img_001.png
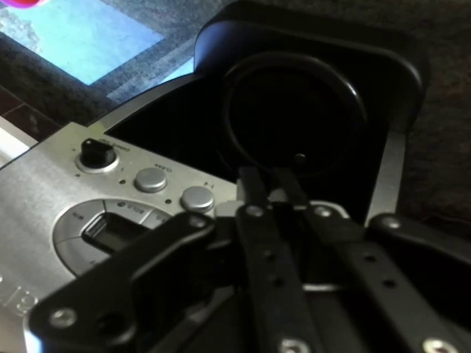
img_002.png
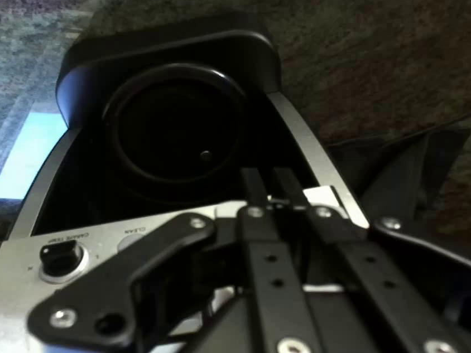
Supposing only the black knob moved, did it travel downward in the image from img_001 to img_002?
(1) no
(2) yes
2
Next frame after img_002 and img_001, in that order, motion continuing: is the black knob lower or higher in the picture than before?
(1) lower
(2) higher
2
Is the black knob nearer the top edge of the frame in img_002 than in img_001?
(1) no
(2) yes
1
